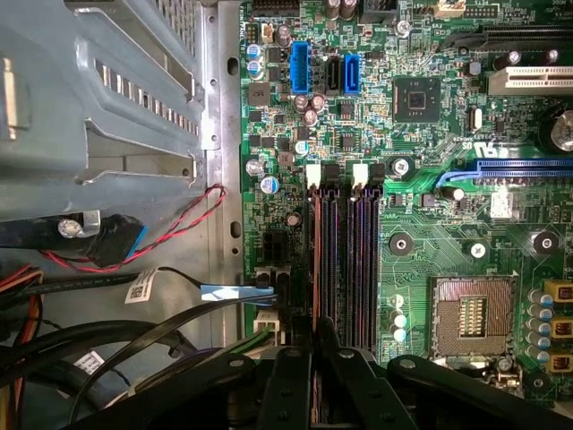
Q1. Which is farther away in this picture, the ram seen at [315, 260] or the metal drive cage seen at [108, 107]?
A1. the ram

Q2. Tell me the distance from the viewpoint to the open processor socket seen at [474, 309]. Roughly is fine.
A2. 18 cm

